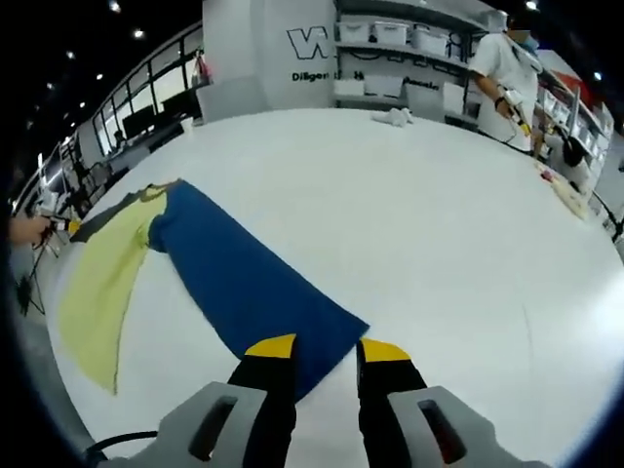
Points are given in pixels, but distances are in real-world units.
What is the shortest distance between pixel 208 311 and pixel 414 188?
1.053 ft

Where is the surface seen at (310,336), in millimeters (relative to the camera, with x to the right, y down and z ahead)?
(-10, 71, 147)

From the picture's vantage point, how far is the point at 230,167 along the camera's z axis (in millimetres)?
379

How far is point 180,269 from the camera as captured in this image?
0.194 metres

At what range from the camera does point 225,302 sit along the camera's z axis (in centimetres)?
17.1

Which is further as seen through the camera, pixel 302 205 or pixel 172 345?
pixel 302 205

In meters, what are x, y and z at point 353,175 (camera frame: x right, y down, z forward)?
(0.048, -0.112, 0.323)

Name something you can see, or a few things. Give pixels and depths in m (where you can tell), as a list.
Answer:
- person [507,58]
- blue sleeve [244,283]: 0.186 m

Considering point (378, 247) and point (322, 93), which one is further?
point (322, 93)

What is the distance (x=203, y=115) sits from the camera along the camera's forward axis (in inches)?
34.64

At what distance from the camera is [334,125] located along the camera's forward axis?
21.94 inches

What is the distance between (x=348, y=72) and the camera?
5.625 feet

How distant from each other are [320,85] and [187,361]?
265.7 centimetres

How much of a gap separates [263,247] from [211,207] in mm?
129

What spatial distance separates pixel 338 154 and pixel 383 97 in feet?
5.676

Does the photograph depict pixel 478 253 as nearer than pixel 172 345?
No

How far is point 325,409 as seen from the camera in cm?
11.3

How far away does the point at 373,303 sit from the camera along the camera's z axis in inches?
6.74
